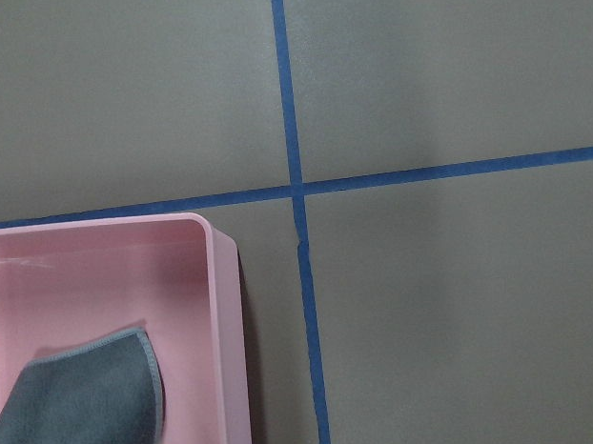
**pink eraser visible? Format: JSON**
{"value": false}

**Find the cloth. Give the pixel, then the depth in m. Format: JSON**
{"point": [84, 402], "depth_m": 0.343}

**Need depth of point (x=381, y=155) from the camera. (Unit: m) Format: JSON**
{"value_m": 0.364}

